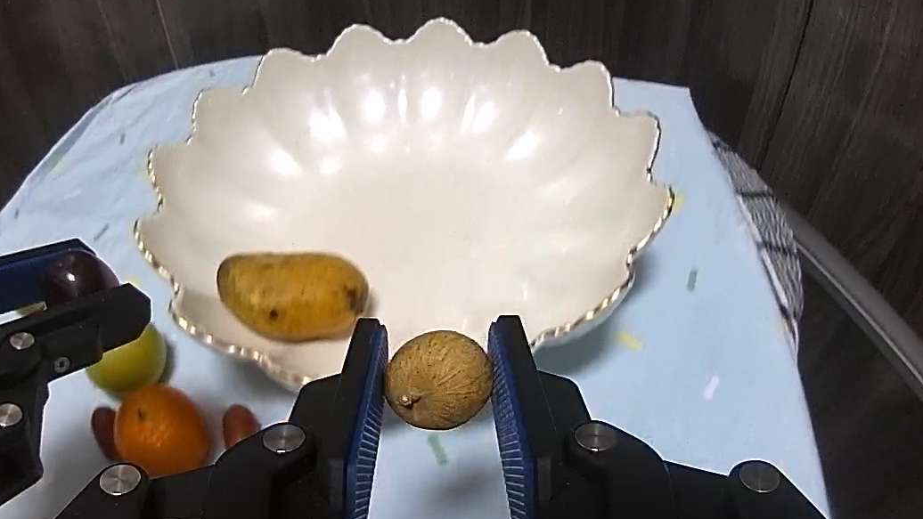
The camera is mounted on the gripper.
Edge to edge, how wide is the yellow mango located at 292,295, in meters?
about 0.043 meters
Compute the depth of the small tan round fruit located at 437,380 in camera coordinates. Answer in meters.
about 0.103 meters
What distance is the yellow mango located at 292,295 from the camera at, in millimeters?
about 241 millimeters
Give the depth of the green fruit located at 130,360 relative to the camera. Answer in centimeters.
about 23.0 centimeters
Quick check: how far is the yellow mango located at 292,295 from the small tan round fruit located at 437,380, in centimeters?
about 15.3 centimeters
